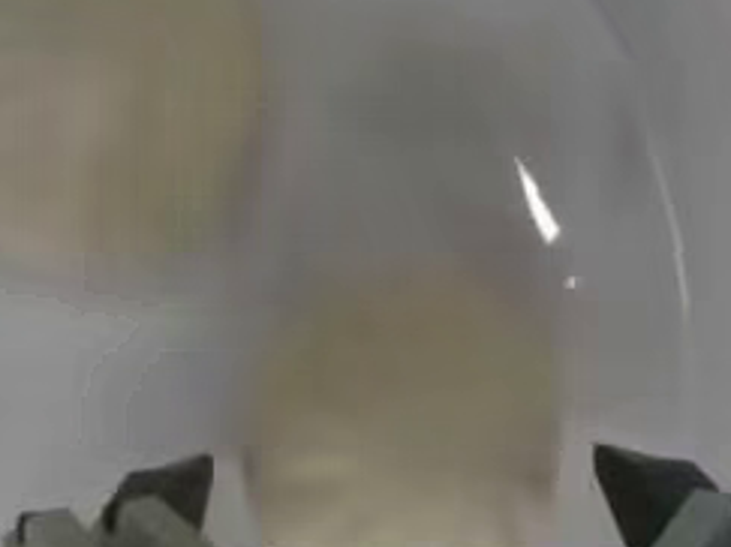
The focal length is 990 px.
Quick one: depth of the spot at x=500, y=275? 251 millimetres
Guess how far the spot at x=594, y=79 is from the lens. 244 millimetres
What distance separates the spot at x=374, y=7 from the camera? 235 millimetres
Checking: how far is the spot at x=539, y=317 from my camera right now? 253 millimetres
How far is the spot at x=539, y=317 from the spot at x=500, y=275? 15 millimetres
